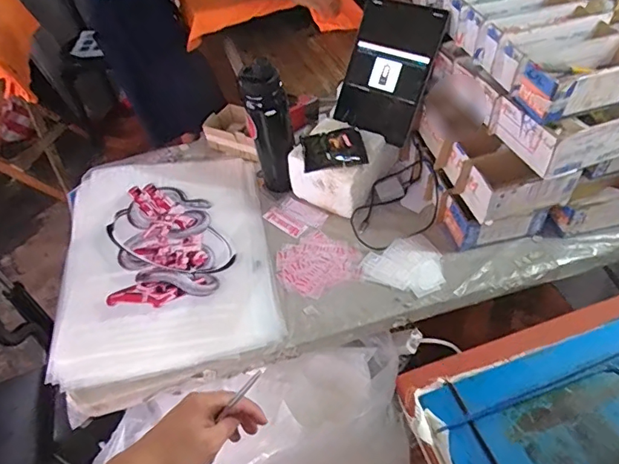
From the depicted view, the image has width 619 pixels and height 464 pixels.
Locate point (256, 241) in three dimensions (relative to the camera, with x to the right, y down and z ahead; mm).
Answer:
(-101, 18, 920)

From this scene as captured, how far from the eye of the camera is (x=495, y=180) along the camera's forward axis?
0.814m

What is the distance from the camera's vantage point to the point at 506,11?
32.42 inches

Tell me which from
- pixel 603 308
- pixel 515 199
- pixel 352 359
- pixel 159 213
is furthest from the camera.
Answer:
pixel 159 213

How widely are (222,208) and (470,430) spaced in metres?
0.676

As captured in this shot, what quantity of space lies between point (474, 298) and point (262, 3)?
112.3 cm

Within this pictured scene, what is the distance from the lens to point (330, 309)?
82.0 cm

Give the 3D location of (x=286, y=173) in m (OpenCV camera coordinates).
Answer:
(-0.047, -0.118, 0.960)

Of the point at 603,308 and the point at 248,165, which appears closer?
the point at 603,308

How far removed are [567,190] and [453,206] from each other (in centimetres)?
18.0

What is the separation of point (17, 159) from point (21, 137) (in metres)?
0.132

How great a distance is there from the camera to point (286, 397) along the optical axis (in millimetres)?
841

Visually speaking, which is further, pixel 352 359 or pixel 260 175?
pixel 260 175

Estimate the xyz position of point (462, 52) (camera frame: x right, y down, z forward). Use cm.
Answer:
(28.0, -32.7, 87.7)

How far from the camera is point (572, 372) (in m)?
0.478

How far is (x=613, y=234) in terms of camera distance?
2.801 feet

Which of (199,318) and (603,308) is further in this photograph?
(199,318)

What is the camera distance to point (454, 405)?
1.526 feet

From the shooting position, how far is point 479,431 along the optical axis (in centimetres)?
45.0

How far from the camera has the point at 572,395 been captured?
1.524 feet

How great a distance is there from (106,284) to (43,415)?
0.400 metres

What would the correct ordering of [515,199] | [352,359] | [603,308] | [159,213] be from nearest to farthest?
1. [603,308]
2. [515,199]
3. [352,359]
4. [159,213]

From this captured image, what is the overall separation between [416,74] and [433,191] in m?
0.222
